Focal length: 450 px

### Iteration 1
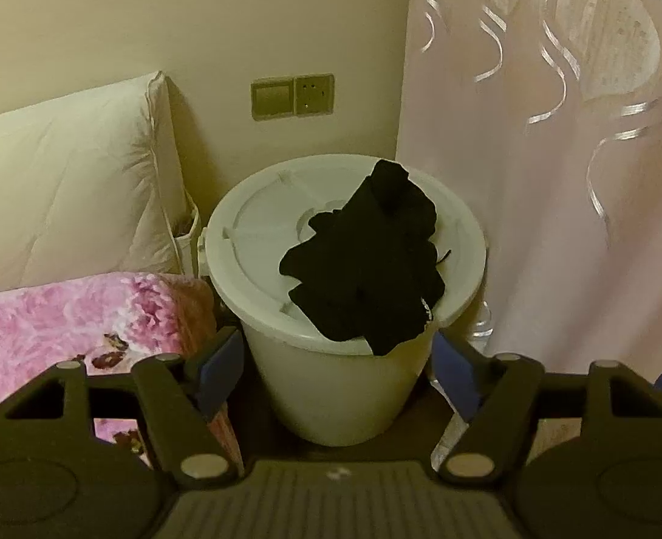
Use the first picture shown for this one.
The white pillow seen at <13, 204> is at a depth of 62.7 centimeters.

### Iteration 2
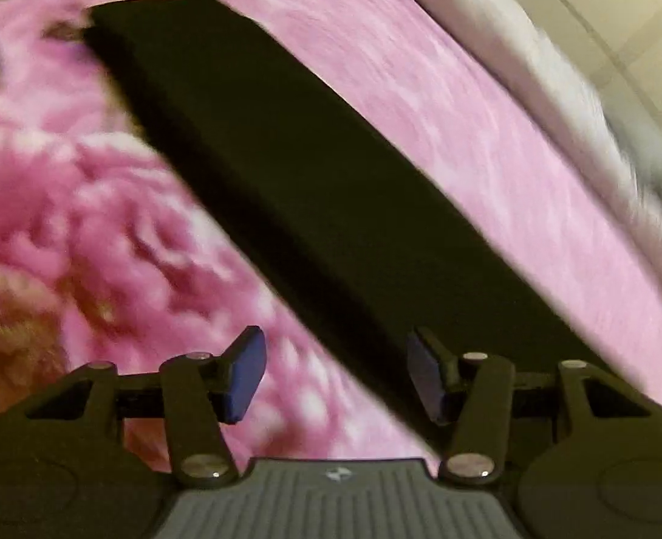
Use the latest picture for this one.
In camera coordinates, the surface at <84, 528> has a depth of 4.6 centimeters.
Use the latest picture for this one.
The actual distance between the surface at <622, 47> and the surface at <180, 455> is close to 227.7 centimeters.
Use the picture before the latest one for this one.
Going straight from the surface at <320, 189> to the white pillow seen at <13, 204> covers 54.9 centimeters.
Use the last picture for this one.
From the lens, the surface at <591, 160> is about 73.4 centimeters away.
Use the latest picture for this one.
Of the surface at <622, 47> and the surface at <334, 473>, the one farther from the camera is the surface at <622, 47>.
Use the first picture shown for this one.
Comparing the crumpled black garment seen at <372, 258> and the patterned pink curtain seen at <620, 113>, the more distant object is the crumpled black garment.
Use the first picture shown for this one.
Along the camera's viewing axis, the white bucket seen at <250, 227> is 75.1 centimeters out.
